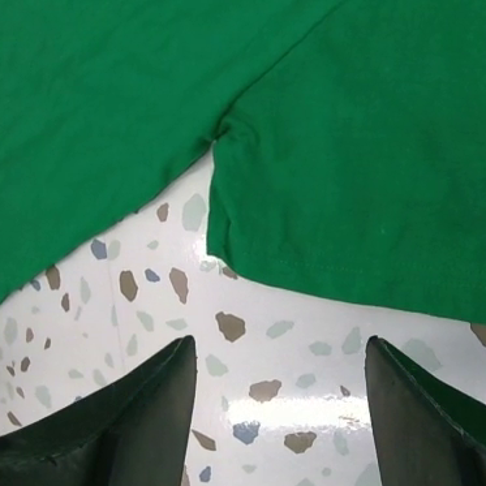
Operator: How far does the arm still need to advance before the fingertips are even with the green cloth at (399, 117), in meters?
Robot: 0.112 m
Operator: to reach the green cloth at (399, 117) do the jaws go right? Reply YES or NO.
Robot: YES
